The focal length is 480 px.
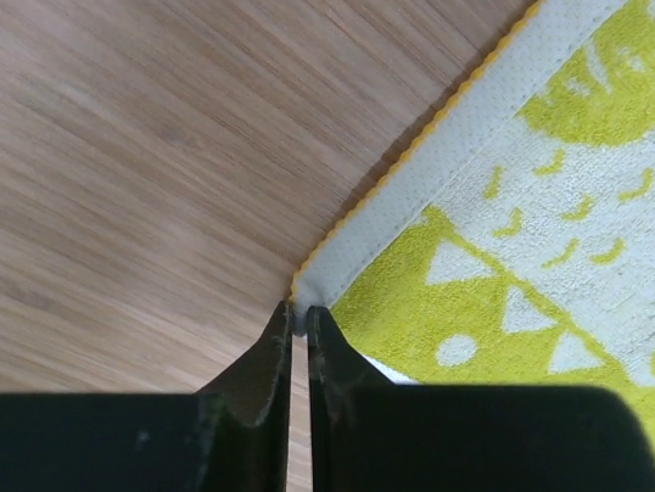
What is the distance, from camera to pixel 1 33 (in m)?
0.102

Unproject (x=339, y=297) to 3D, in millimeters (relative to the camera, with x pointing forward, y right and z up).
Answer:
(149, 4, -16)

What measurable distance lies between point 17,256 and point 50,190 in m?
0.025

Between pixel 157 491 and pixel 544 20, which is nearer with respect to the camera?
pixel 157 491

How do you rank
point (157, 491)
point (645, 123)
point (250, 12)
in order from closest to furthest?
1. point (157, 491)
2. point (250, 12)
3. point (645, 123)

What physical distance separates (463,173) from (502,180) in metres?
0.012

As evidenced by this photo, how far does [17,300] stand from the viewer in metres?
0.138

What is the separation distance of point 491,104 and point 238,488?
0.108 meters

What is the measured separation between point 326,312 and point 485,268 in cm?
5.2

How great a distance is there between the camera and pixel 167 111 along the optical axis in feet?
0.378

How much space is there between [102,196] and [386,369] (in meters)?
0.106

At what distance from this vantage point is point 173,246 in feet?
0.442

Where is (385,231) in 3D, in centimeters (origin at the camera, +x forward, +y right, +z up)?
(13.8, 1.7, 0.4)

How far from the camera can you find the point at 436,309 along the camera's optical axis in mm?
156

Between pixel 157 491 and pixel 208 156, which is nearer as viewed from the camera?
pixel 157 491

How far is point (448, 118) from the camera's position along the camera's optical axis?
0.123 metres

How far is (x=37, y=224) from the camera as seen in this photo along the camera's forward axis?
4.98 inches

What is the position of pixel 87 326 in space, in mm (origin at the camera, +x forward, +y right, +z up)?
(146, -75, -25)

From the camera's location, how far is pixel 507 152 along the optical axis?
0.129 m

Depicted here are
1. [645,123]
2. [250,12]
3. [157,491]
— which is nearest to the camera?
[157,491]

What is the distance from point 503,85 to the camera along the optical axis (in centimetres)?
11.9

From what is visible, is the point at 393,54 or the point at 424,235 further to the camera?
the point at 424,235

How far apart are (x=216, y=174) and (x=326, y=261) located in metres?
0.040
